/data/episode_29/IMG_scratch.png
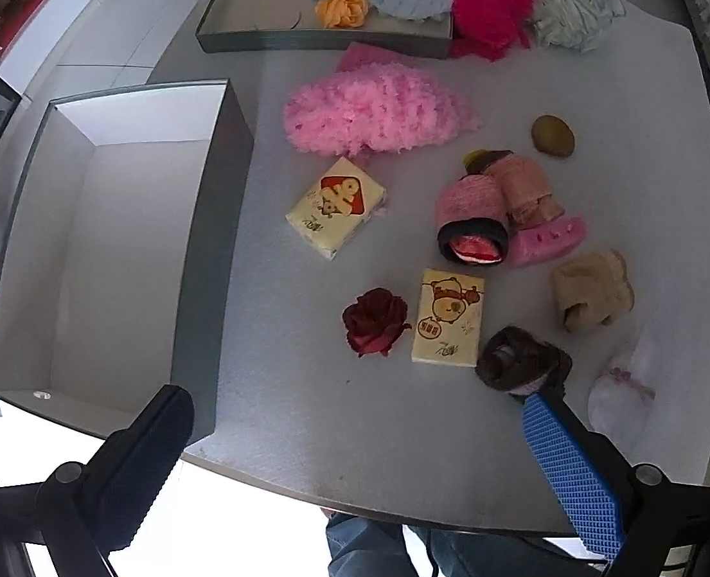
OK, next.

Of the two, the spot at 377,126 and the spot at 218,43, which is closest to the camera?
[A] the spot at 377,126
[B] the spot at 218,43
[A]
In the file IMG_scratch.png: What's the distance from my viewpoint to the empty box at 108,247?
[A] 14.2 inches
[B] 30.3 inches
[A]
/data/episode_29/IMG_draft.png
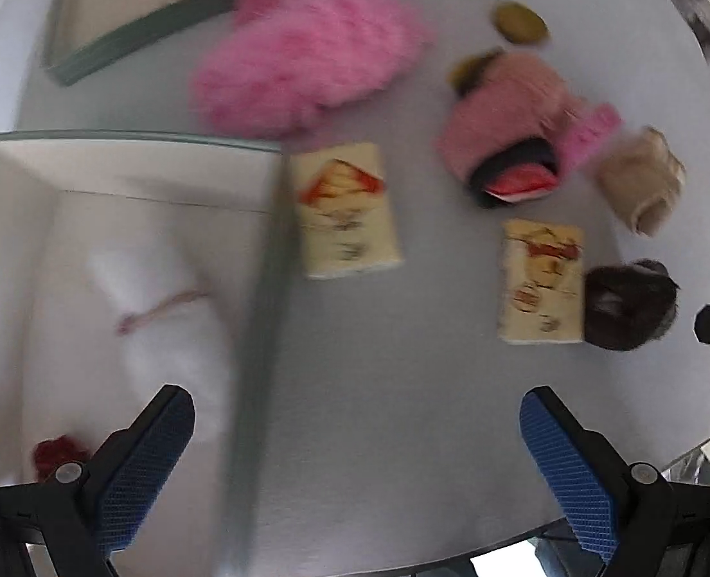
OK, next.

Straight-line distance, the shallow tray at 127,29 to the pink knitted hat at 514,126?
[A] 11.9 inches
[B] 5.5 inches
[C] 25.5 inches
[A]
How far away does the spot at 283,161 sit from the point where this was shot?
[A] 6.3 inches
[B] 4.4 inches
[A]
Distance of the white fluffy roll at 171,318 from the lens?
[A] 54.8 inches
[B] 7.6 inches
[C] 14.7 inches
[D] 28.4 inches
[B]
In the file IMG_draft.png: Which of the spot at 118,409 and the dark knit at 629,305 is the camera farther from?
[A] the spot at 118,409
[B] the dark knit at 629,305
[A]
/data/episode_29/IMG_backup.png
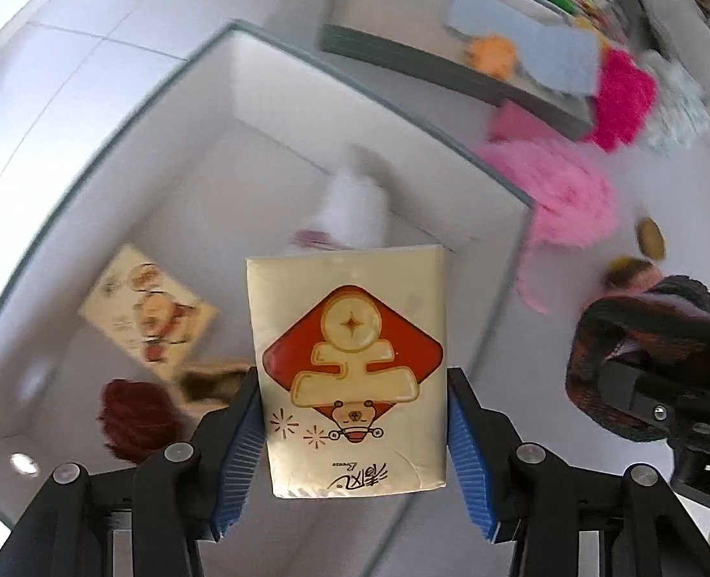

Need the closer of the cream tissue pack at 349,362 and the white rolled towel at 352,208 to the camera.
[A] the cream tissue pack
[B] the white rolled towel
[A]
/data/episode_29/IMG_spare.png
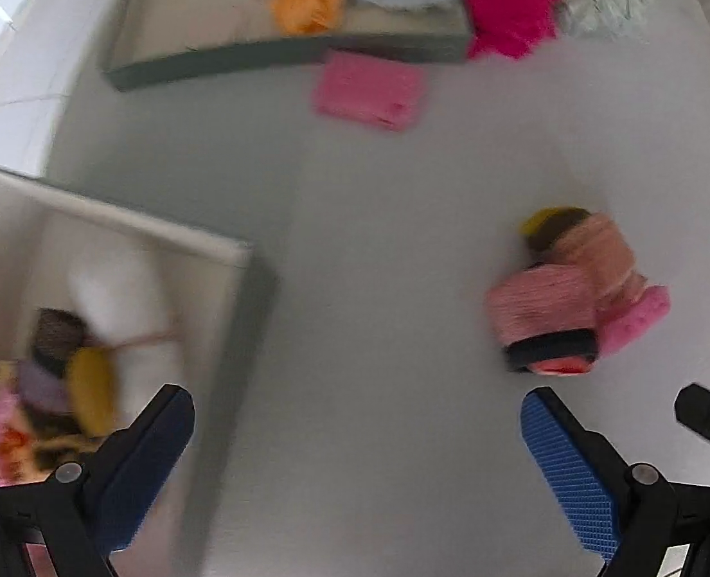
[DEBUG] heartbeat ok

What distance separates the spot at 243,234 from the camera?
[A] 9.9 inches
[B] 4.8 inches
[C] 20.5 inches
[A]
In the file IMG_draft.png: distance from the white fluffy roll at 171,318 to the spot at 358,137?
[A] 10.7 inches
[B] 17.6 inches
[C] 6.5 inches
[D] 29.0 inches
[C]
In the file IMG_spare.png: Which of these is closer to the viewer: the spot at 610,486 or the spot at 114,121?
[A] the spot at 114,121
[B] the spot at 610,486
[B]
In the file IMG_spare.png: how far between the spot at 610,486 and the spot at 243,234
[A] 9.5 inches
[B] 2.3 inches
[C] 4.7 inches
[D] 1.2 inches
[A]
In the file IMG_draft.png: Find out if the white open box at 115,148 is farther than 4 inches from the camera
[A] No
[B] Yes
[B]
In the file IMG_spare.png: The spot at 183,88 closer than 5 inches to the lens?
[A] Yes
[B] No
[B]
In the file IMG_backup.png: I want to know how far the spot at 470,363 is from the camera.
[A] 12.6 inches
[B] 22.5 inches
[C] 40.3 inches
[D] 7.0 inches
[D]
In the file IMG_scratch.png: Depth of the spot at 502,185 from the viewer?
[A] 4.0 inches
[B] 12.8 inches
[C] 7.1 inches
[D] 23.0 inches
[B]
